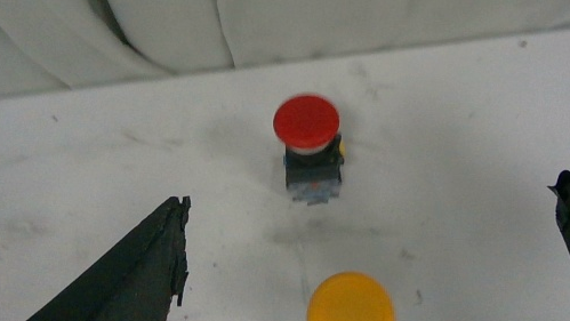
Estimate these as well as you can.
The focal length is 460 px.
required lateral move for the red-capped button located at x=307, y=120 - left
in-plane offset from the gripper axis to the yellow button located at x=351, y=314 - right 0.6 centimeters; down 10.7 centimeters
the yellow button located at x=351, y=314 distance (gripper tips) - 11.7 centimeters
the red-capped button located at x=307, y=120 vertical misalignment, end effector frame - down 7.3 centimeters
